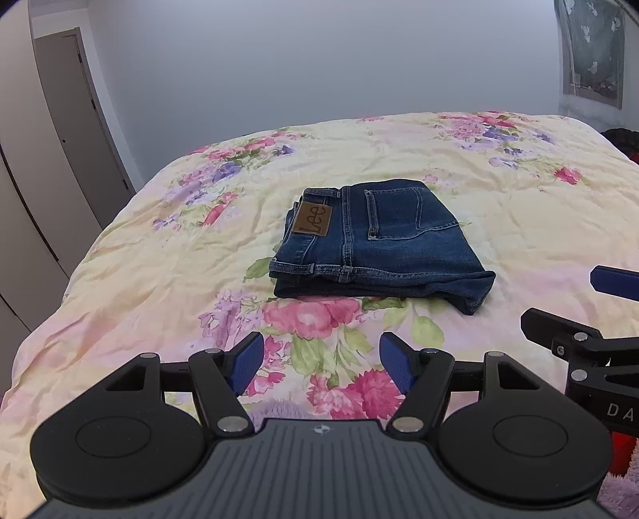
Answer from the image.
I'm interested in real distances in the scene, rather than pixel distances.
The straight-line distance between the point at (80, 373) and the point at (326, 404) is 35.5 centimetres.
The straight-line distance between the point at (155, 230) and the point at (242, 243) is 26.8 centimetres.
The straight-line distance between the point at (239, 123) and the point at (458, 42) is 179.7 centimetres.
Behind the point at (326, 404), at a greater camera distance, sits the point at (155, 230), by 33.2 centimetres.
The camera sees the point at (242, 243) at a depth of 50.0 centimetres.
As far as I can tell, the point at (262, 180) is 67.8 centimetres from the camera.
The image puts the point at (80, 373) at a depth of 30.4 centimetres.
